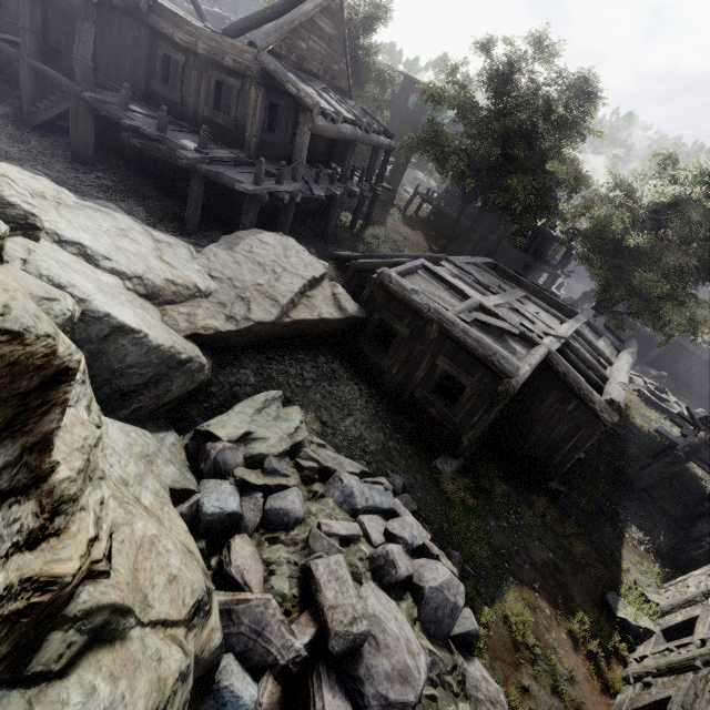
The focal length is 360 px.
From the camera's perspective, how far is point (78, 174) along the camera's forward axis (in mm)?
11930

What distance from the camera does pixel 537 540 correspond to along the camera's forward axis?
28.6 feet

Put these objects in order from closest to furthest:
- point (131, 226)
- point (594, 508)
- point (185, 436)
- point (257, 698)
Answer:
point (257, 698)
point (185, 436)
point (131, 226)
point (594, 508)

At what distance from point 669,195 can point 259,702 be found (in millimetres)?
22093

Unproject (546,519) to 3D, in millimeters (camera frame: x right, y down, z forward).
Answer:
(5024, 4325, 9320)

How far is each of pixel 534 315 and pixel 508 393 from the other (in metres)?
4.89

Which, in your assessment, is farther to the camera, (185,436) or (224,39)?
(224,39)

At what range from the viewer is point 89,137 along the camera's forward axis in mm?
12320

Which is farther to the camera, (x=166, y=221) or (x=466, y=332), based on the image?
(x=166, y=221)

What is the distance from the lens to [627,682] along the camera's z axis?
21.7 ft

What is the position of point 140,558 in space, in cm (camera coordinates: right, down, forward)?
(-168, 160, 278)

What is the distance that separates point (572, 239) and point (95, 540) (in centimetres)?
2353

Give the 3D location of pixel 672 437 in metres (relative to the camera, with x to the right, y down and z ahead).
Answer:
(10.95, 2.85, 12.23)

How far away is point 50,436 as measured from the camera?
1.93m

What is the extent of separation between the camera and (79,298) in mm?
4812

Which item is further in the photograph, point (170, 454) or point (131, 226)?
point (131, 226)

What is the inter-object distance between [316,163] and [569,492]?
58.9ft

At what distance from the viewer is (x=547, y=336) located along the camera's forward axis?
10.8 metres

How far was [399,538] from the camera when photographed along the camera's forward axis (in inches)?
235

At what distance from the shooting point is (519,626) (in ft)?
22.2

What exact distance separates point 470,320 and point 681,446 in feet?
29.7

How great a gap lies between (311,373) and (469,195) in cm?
2021

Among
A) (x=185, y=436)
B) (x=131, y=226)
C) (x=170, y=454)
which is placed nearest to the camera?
(x=170, y=454)
